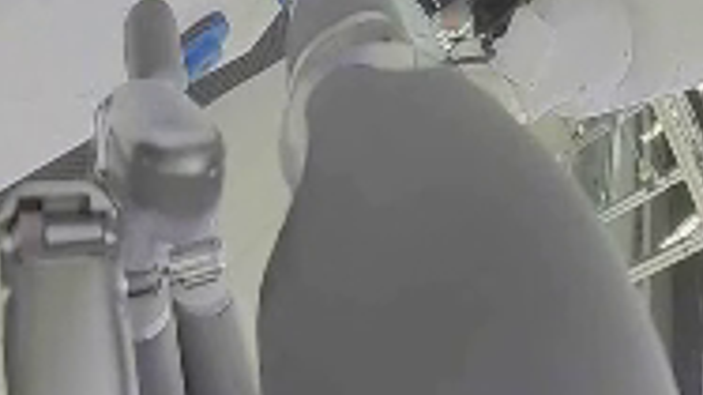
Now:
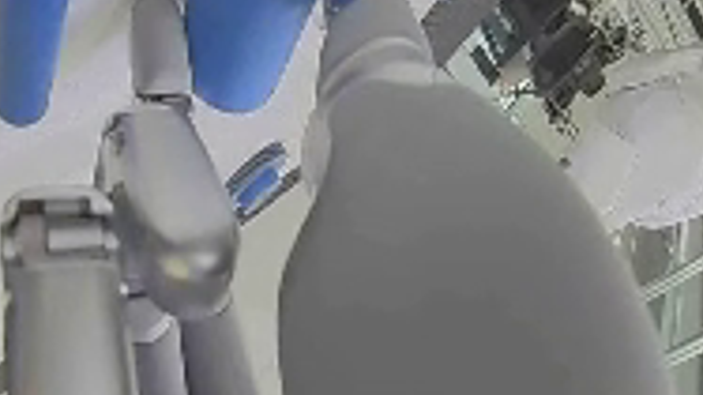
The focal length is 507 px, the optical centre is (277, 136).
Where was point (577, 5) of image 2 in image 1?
out of view
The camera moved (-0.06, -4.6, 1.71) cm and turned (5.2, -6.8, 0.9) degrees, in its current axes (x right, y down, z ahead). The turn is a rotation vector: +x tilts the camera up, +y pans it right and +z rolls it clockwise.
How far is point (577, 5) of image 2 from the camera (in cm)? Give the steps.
Same point in image 1: out of view, so can't triangulate
Depth ~ 166.2 cm
